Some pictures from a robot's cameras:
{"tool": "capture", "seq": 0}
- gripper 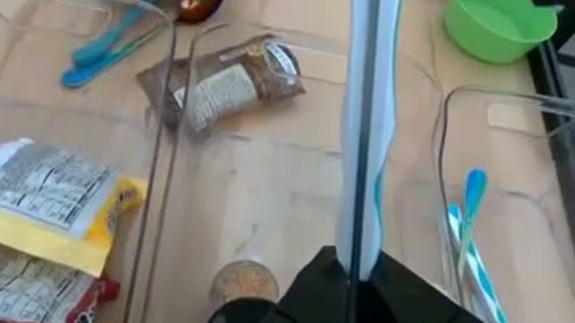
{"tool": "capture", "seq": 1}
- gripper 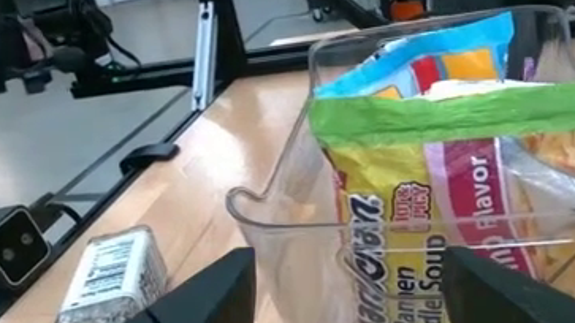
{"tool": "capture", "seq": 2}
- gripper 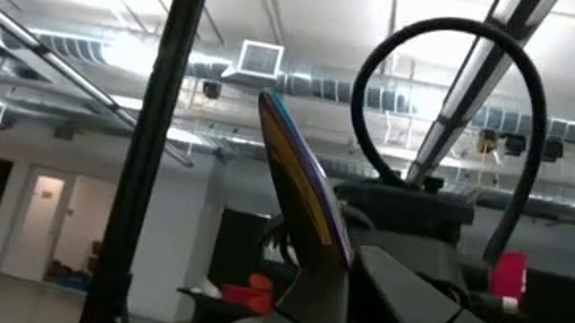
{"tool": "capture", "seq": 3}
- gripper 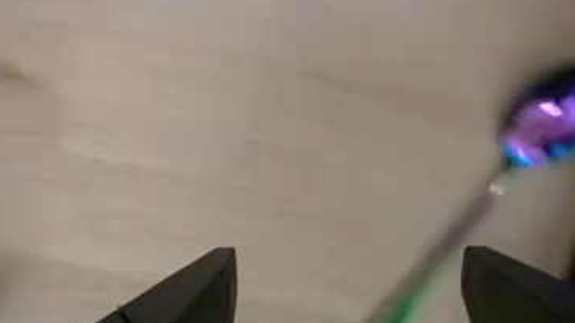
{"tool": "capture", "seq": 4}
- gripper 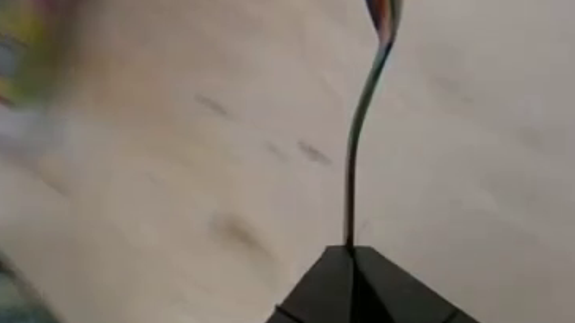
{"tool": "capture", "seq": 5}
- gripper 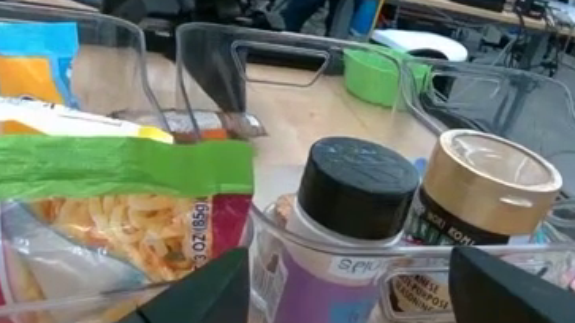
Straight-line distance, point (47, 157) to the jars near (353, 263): 11 cm.
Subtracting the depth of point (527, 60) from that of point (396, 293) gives -254 cm.
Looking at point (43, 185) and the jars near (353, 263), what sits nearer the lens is point (43, 185).
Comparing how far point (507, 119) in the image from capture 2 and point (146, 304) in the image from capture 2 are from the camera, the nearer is point (507, 119) in the image from capture 2.
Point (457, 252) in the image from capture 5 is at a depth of 10 cm.
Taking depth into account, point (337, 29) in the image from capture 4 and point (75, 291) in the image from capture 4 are 15 cm apart.
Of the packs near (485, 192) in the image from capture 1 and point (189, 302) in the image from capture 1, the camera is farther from the packs near (485, 192) in the image from capture 1.
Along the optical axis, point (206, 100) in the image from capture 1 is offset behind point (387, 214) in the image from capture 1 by 49 cm.
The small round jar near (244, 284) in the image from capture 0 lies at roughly 29 cm from the camera.
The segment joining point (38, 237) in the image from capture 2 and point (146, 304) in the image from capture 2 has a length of 134 cm.
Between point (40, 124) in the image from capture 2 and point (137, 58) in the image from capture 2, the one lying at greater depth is point (40, 124) in the image from capture 2.
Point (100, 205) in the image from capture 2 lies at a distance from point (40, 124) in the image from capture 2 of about 112 cm.
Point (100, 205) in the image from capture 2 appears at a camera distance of 522 cm.
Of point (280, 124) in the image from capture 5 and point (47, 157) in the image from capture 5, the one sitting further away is point (280, 124) in the image from capture 5.
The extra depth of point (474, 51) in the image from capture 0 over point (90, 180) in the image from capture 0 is 26 cm.
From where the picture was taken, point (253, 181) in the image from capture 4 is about 18 cm away.
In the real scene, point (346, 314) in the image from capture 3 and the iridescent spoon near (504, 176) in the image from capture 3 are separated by 8 cm, point to point.
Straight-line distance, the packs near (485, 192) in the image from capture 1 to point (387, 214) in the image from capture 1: 3 cm.
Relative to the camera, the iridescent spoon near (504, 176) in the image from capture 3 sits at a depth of 19 cm.
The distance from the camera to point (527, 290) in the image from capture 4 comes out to 13 cm.
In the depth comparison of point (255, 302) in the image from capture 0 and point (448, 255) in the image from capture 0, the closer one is point (255, 302) in the image from capture 0.
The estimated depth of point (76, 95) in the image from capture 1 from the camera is 81 cm.
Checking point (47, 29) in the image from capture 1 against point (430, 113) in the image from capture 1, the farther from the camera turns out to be point (47, 29) in the image from capture 1.
